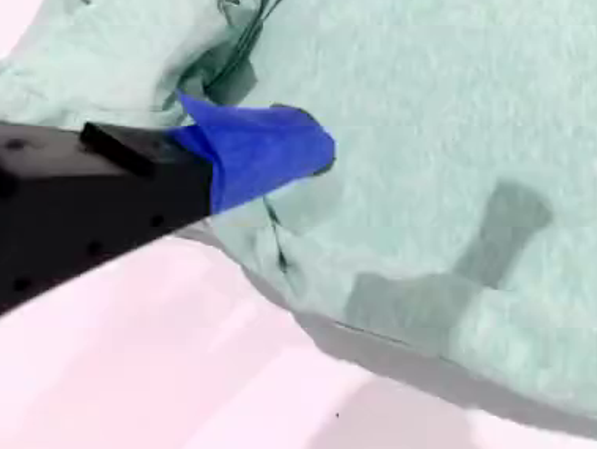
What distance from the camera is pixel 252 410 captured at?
0.538ft

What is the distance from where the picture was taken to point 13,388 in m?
0.211

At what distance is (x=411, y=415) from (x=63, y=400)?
101 mm

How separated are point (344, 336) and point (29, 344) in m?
0.104

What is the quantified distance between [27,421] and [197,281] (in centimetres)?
6.1

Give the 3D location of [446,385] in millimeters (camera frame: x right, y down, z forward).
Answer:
(31, 36, 141)

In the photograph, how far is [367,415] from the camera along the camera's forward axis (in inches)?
5.83

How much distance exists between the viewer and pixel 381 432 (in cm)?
14.5

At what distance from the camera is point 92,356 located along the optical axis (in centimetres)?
19.9

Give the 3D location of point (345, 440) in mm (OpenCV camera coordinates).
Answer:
(11, 49, 149)

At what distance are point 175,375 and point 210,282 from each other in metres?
0.026

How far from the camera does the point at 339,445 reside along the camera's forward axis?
0.149 m

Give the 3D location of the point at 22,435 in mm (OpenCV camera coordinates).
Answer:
(-71, 60, 201)

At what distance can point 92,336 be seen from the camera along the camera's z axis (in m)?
0.202

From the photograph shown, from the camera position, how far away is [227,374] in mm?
172

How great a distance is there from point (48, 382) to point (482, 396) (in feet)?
0.407

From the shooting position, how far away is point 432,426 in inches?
5.48

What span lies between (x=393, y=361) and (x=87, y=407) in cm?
8.7
